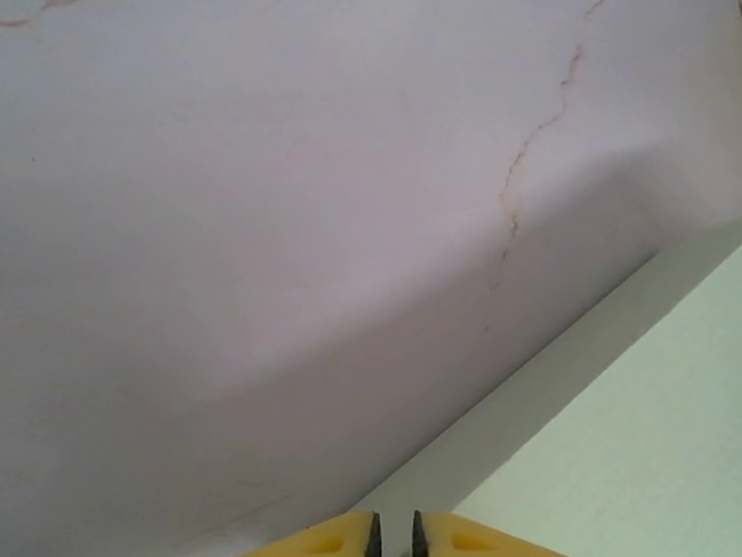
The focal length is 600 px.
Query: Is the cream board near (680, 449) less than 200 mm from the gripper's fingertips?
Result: Yep
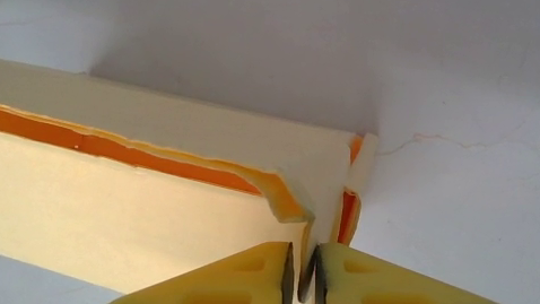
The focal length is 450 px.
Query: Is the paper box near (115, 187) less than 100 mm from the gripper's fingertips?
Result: Yep
